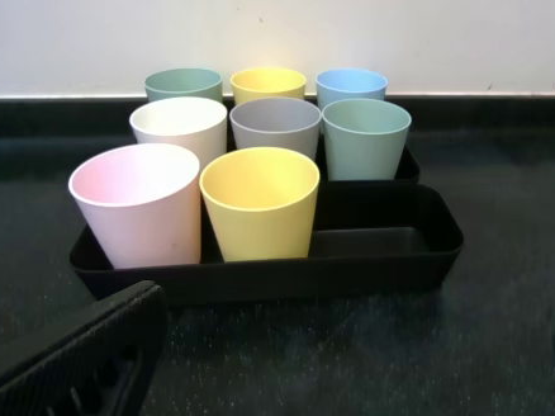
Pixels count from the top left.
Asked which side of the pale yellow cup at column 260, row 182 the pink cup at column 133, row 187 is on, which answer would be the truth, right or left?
Left
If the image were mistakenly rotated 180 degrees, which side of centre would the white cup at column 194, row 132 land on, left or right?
Right
